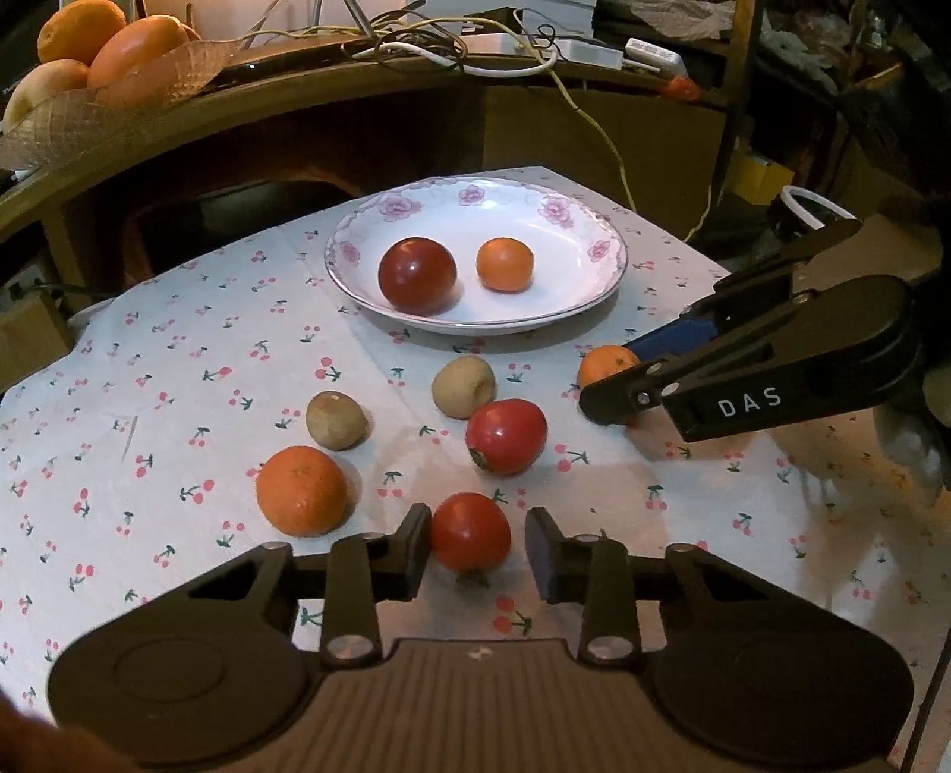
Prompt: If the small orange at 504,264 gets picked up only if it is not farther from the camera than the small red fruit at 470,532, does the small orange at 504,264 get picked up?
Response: no

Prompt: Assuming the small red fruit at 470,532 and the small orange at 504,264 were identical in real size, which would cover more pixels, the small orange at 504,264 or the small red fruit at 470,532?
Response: the small red fruit

